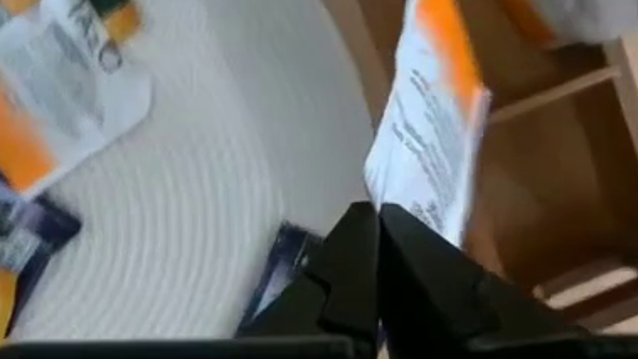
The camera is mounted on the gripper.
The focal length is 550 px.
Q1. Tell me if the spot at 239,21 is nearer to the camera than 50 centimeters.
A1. Yes

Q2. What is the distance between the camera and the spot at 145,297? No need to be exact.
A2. Somewhere near 26 centimeters.

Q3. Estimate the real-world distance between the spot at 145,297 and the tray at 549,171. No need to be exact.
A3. Somewhere around 19 centimeters.

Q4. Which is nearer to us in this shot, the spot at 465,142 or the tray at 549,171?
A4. The nearer one is the spot at 465,142.

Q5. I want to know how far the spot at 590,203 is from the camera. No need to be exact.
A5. Depth: 24 centimeters.

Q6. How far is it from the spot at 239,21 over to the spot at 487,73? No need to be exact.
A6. Best guess: 11 centimeters.

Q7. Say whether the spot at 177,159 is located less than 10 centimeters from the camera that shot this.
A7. No

